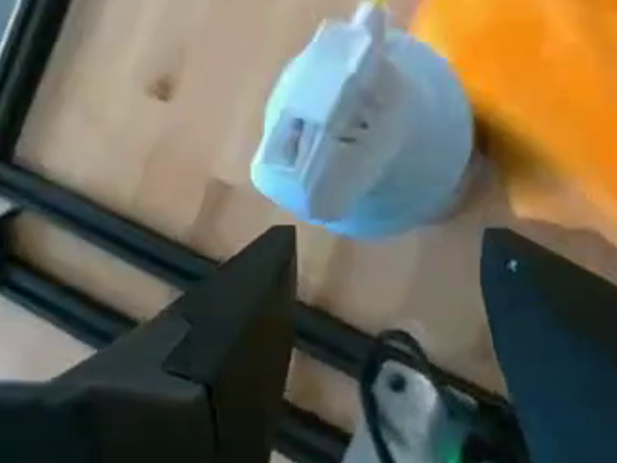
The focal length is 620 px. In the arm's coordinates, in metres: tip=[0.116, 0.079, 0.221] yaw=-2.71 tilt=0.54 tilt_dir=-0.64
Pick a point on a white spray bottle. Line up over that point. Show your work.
White spray bottle: at (355, 151)
Where the gripper would land: (469, 229)
Gap right in the picture ≈ -0.014 m
Gap up in the picture ≈ 0.023 m
Picture right, in the arm's axes = (cos(yaw), sin(yaw)) = (cos(-2.71), sin(-2.71)) = (-0.908, -0.418)
Picture up, in the arm's axes = (-sin(yaw), cos(yaw)) = (0.418, -0.908)
Move = gap right × picture right + gap up × picture up = -0.014 × (-0.908, -0.418) + 0.023 × (0.418, -0.908) = (0.022, -0.015) m
Target = tip + move = (0.116, 0.079) + (0.022, -0.015) = (0.138, 0.064) m
Distance to move = √(0.022² + (-0.015)²) = 0.027 m
Already lined up (within 0.02 m)? 0.027 ≥ 0.02, so no
